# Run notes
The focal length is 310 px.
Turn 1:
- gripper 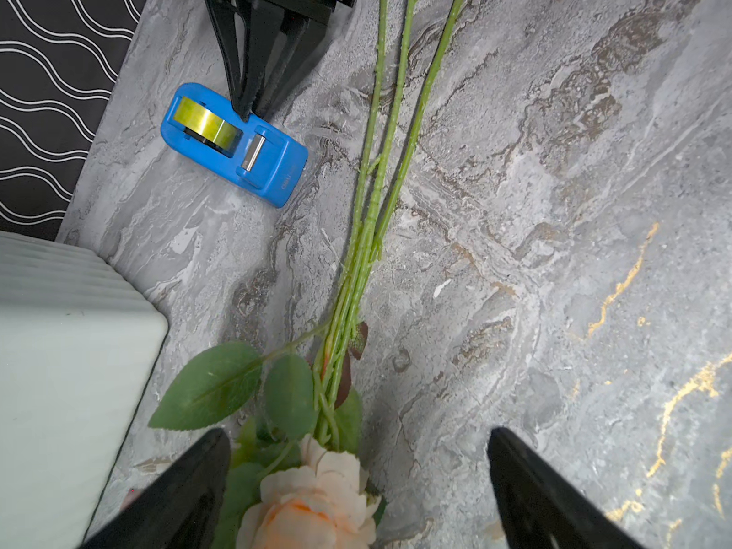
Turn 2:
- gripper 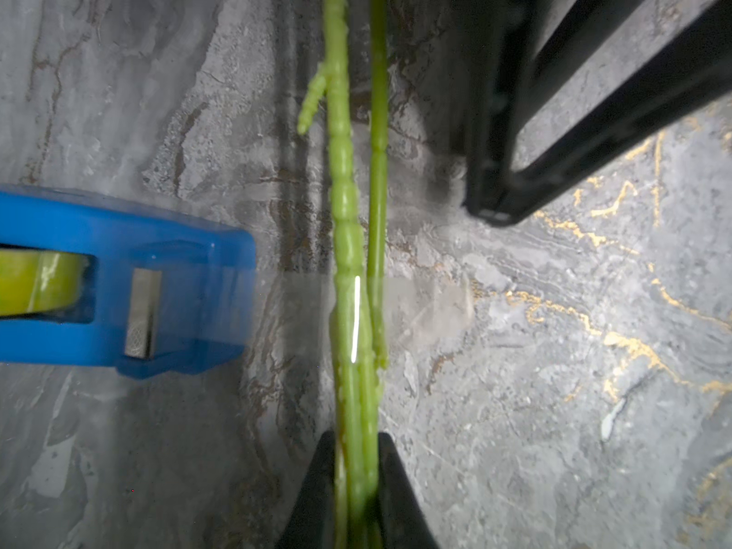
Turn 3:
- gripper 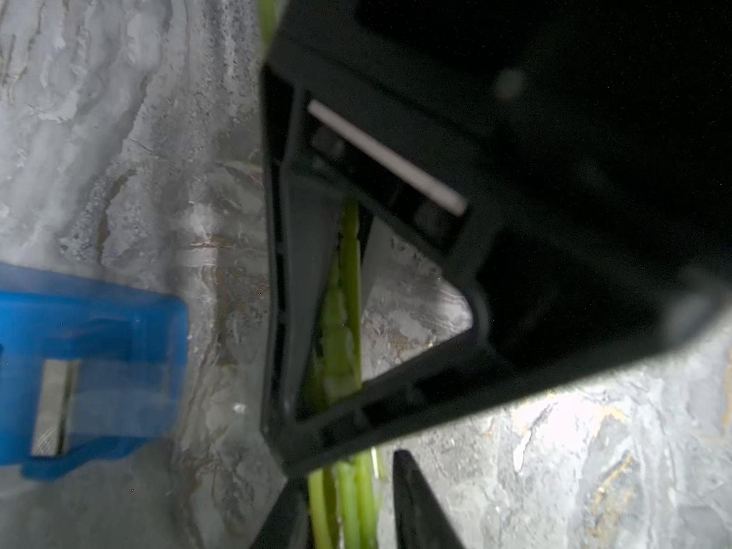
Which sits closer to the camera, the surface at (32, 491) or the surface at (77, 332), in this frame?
surface at (77, 332)
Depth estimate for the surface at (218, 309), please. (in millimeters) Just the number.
121
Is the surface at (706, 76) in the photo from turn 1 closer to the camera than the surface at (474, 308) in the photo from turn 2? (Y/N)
N
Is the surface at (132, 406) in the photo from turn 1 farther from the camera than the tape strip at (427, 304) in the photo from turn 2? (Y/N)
Y
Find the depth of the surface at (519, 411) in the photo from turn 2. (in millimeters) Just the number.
115
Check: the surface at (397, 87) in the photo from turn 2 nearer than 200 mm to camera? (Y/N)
Y
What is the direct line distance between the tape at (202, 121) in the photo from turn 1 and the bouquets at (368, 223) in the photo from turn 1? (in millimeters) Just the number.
134
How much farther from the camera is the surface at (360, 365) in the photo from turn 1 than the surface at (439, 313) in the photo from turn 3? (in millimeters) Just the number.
91
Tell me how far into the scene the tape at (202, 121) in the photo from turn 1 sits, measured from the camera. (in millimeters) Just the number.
208
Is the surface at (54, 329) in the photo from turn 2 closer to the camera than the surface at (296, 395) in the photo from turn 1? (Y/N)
Y
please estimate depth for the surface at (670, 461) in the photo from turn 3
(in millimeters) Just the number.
126
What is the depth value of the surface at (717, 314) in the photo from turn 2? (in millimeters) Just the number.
102
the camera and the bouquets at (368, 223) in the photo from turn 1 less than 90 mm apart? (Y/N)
N
